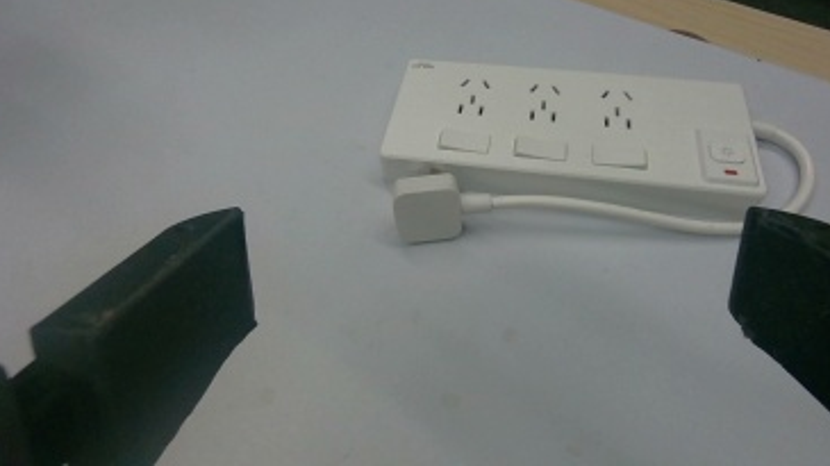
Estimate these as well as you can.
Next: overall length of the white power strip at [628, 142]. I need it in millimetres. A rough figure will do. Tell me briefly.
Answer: Somewhere around 208 mm.
